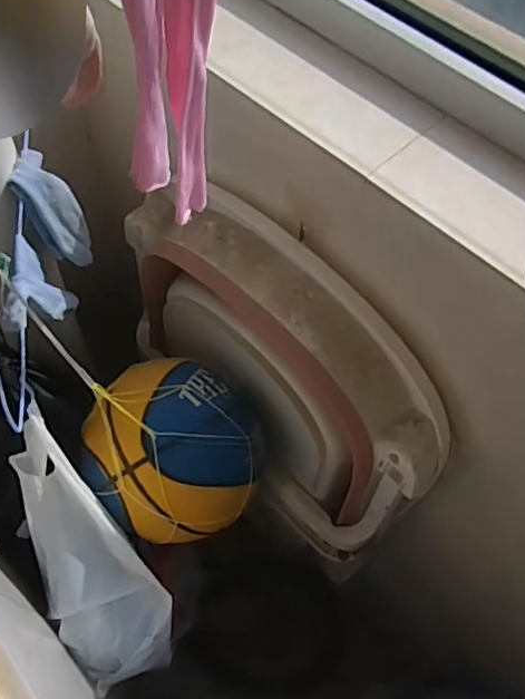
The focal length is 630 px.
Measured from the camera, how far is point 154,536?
0.70 meters

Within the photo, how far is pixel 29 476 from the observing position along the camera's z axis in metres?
0.68

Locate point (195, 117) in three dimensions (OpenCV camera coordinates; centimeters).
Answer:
(-4.8, -16.0, 45.6)

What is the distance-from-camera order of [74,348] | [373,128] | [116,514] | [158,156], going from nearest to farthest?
[158,156], [373,128], [116,514], [74,348]

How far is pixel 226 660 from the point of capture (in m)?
1.10

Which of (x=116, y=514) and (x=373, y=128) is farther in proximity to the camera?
(x=116, y=514)

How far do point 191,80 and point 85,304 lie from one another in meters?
0.52

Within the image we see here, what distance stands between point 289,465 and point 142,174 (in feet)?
1.57

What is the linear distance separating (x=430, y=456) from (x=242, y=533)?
59.8 cm

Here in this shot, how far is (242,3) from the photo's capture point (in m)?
0.65

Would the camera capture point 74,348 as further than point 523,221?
Yes

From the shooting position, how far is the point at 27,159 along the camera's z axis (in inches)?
25.28

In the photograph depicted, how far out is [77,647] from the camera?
28.11 inches

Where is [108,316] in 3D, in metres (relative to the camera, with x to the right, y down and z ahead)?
(-0.228, -0.048, 0.923)

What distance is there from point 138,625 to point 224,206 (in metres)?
0.49

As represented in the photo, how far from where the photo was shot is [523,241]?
501 millimetres

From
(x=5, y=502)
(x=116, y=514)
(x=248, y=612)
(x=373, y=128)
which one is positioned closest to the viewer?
(x=373, y=128)

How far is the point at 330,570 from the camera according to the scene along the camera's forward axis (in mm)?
1071

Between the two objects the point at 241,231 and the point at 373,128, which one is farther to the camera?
the point at 241,231

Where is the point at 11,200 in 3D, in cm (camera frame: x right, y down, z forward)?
(-25.1, -14.8, 63.2)

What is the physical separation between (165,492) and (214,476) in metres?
0.06

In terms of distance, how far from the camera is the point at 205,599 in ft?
3.67

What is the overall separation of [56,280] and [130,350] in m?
0.19
